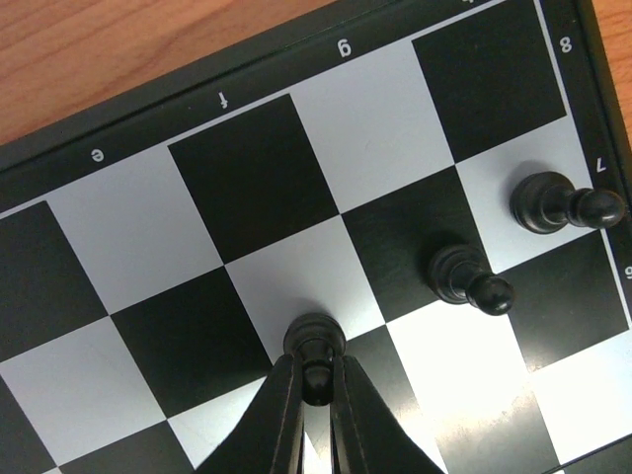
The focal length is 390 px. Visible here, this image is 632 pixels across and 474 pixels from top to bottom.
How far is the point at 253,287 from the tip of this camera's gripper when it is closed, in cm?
2.8

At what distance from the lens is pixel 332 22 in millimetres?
90

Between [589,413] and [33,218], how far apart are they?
158 mm

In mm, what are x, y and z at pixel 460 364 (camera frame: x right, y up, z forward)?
(40, -35, 105)

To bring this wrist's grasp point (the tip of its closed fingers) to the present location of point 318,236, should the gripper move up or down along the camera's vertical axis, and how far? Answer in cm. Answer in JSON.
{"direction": "up", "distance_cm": 3.5}

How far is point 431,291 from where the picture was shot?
101 millimetres

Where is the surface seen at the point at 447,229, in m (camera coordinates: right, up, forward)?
(0.035, 0.002, 0.099)

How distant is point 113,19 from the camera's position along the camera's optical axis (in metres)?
0.101

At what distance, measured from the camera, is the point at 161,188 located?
92mm

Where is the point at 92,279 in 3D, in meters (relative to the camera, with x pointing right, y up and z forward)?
(-0.054, -0.010, 0.095)

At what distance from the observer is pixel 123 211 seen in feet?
0.304

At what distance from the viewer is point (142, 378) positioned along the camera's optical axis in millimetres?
99

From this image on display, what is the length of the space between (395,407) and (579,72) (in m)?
0.099

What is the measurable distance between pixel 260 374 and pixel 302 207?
0.045 m

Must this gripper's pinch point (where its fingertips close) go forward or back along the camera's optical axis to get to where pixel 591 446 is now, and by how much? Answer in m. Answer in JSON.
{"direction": "forward", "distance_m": 0.018}

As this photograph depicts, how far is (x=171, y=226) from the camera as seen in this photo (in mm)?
94

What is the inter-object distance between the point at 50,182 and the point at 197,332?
5.0cm

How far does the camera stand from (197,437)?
0.103 metres

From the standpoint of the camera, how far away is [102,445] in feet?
0.333

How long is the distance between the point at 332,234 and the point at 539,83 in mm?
64

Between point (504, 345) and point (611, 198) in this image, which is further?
point (504, 345)

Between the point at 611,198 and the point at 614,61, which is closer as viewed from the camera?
the point at 611,198

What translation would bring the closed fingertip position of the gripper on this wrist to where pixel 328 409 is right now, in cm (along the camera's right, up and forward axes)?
(0.3, -1.2, 0.9)

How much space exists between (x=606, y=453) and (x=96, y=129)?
0.543 feet
